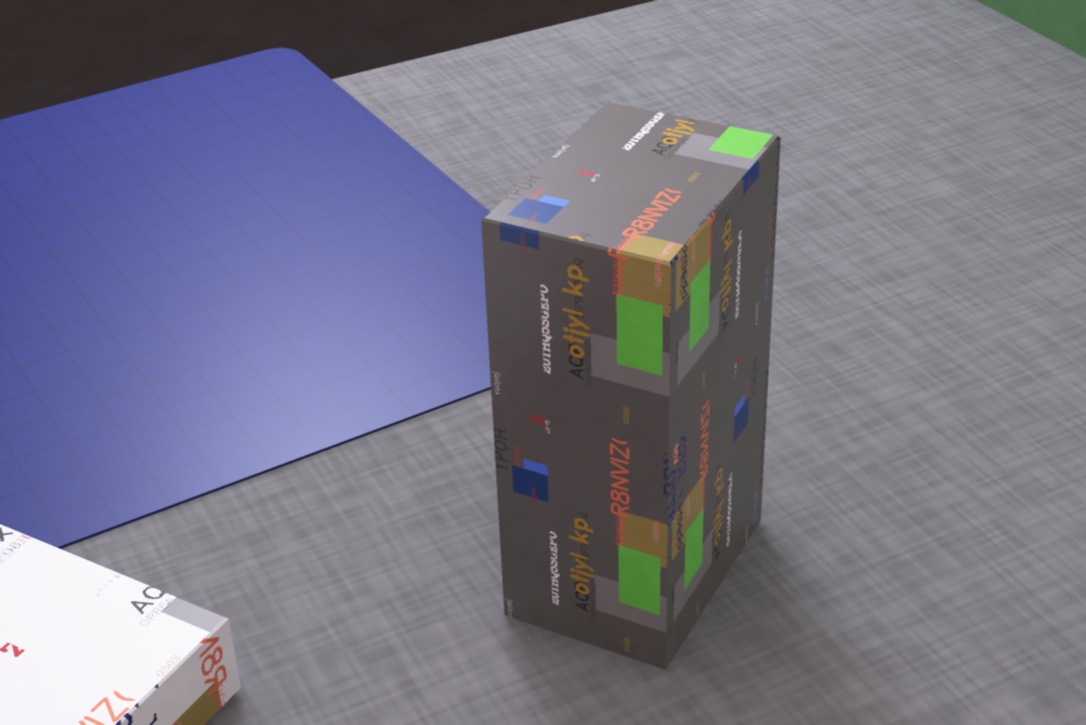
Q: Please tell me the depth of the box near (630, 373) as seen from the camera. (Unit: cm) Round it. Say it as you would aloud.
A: Fifty-three centimetres.
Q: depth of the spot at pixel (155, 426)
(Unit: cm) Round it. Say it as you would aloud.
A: Seventy-one centimetres.
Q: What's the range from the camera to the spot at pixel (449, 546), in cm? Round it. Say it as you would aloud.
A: Sixty-five centimetres.
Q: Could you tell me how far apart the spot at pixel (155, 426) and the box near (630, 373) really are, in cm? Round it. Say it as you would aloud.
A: Twenty-six centimetres.
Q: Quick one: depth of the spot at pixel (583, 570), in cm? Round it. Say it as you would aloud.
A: Fifty-eight centimetres.
